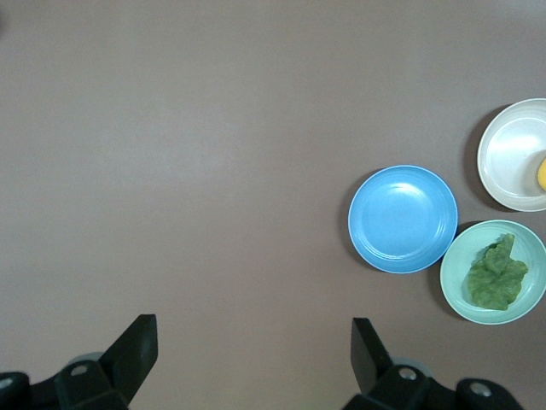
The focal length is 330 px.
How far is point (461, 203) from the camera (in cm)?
61.2
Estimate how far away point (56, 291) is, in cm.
65.0
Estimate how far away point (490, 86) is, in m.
0.590
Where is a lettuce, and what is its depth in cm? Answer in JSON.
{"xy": [496, 276], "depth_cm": 60.3}
